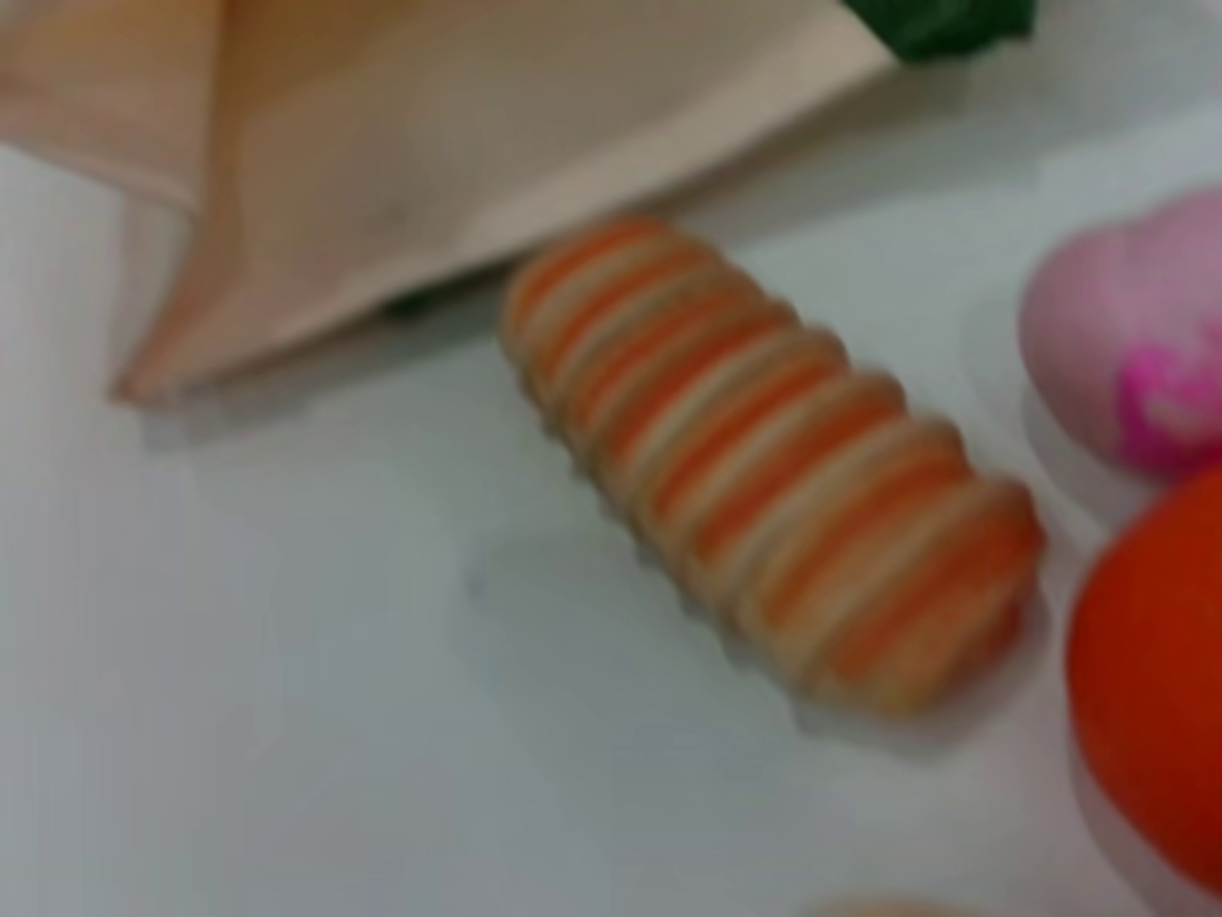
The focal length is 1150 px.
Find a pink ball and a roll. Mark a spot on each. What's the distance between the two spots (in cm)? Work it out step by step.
Pink ball: at (1127, 362), depth ≈ 22.9 cm
Roll: at (764, 516), depth ≈ 23.0 cm
Gap across the image ≈ 7.7 cm
Depth gap = 23.0 − 22.9 = 0.1 cm
Distance = √(gap across the image² + depth gap²) = √(7.7² + 0.1²) = 7.7 cm
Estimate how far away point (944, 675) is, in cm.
21.9
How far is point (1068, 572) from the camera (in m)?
0.252
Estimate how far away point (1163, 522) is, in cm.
20.0
